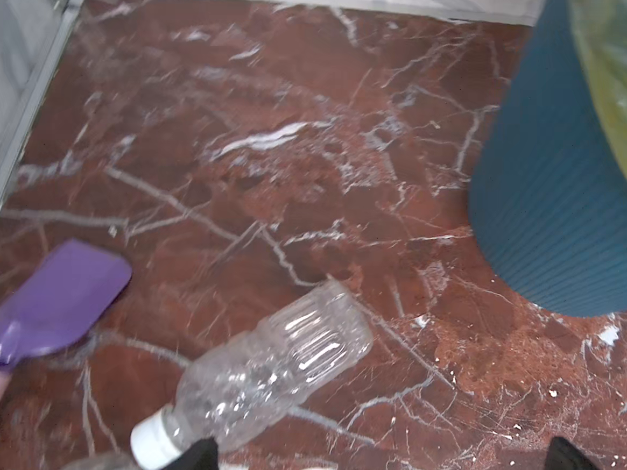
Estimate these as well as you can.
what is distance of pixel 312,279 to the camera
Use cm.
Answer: 32
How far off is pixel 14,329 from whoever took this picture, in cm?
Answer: 30
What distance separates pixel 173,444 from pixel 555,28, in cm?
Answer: 32
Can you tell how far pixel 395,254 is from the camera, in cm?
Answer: 32
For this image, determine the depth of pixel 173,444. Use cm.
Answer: 24
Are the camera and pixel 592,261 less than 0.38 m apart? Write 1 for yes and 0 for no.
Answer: 1
